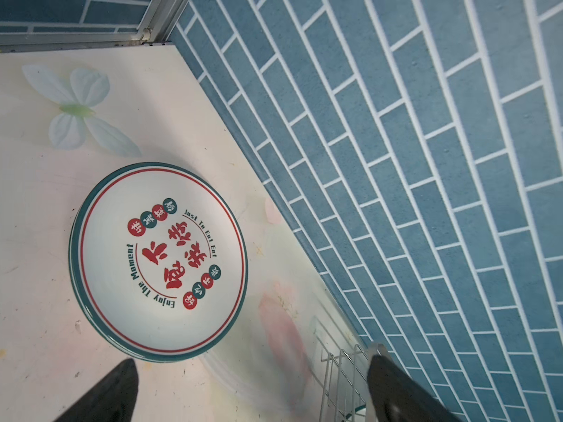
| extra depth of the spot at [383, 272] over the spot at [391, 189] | 87 millimeters |
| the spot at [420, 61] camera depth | 346 millimeters |
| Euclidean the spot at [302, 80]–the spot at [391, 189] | 223 millimeters |
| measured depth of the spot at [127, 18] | 331 millimeters |
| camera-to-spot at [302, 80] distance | 394 millimeters |
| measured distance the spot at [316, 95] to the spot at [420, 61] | 134 millimeters |
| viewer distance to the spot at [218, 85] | 437 millimeters |
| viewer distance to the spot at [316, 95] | 399 millimeters |
